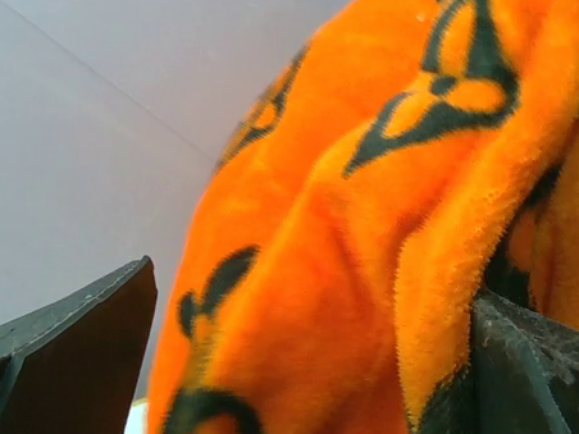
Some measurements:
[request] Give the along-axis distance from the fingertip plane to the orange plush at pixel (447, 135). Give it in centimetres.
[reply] 1.7 cm
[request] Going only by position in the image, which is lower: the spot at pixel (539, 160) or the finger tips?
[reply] the finger tips
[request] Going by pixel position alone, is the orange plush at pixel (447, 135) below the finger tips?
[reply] no
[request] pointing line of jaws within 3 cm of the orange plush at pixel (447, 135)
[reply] no
